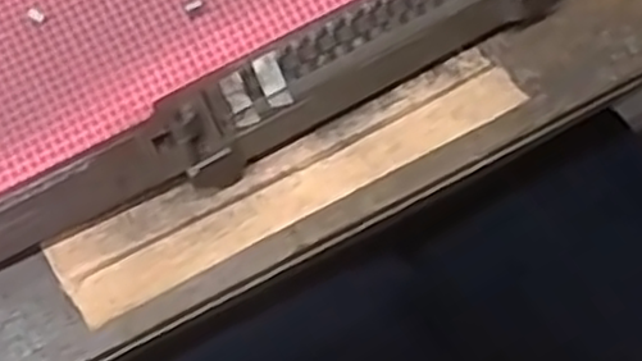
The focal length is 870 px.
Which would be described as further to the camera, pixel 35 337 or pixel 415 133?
pixel 415 133

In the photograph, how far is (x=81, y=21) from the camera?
0.301m

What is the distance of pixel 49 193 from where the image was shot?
0.914ft

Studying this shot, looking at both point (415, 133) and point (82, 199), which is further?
point (415, 133)

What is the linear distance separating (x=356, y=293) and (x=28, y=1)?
9.95 inches

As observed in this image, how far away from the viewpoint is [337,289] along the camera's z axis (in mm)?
479

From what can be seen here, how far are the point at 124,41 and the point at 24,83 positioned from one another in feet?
0.126

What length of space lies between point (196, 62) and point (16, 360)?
0.120 meters

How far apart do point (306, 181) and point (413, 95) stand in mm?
51

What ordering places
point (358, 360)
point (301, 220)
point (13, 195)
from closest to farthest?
1. point (13, 195)
2. point (301, 220)
3. point (358, 360)

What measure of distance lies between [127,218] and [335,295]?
0.196 m

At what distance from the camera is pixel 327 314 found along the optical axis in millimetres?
476

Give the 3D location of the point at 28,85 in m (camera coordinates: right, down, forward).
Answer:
(-0.103, -0.033, 0.295)

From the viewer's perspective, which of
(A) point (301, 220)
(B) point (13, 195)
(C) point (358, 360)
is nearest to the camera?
(B) point (13, 195)

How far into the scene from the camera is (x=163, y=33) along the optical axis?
303 mm

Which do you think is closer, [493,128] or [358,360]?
[493,128]

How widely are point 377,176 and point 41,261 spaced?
0.403 feet

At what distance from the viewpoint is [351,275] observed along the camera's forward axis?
483 mm

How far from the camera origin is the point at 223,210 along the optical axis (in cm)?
30.7

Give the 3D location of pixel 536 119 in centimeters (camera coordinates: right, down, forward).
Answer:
(7.7, -2.2, 32.6)

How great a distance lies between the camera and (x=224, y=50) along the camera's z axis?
0.304 meters

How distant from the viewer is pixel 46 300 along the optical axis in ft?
0.966

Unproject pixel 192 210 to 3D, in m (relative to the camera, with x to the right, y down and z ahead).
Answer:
(-0.046, 0.011, 0.307)
